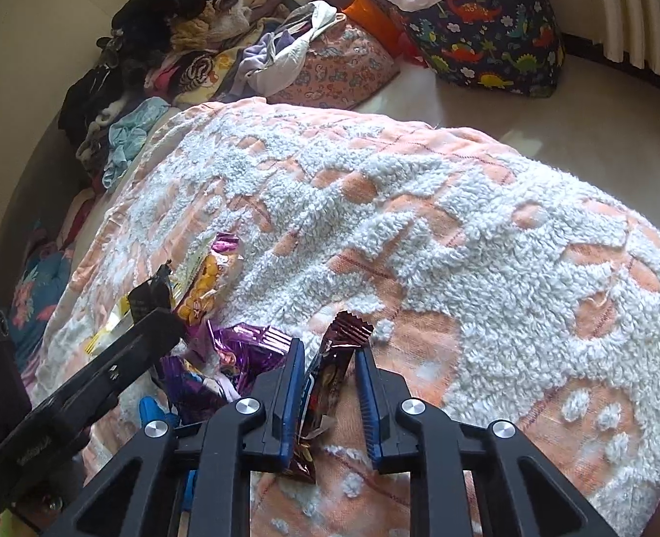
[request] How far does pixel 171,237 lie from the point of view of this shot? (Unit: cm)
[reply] 25.0 cm
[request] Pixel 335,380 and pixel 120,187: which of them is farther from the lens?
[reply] Pixel 120,187
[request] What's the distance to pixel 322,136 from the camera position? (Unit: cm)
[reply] 20.7 cm
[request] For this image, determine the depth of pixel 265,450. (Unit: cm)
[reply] 6.3 cm
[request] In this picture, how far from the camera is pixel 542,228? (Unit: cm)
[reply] 10.2 cm
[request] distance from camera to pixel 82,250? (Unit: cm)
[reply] 92.4 cm
